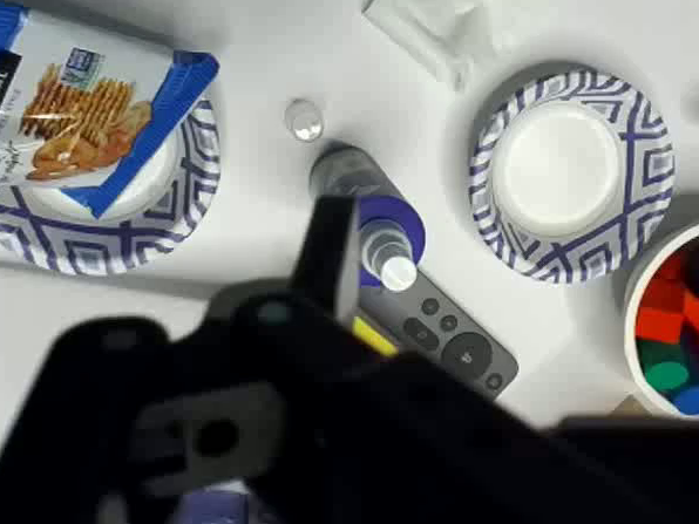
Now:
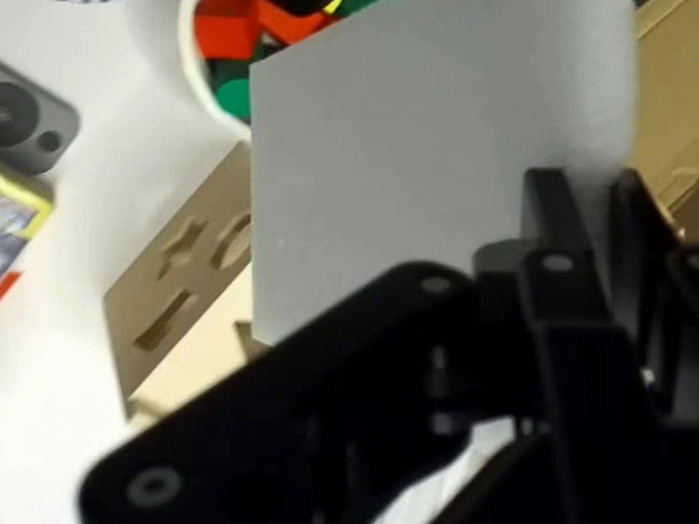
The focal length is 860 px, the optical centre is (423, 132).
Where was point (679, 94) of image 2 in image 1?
out of view
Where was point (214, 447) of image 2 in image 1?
on the gripper
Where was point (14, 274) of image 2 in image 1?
hidden
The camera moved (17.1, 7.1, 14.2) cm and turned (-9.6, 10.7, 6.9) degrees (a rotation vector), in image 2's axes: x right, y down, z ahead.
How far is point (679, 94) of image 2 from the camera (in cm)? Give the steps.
Same point in image 1: out of view, so can't triangulate
Estimated depth ≈ 63.5 cm
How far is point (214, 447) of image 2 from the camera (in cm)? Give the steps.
Same point in image 1: it moves with the camera, so can't triangulate
Estimated depth ≈ 8.9 cm
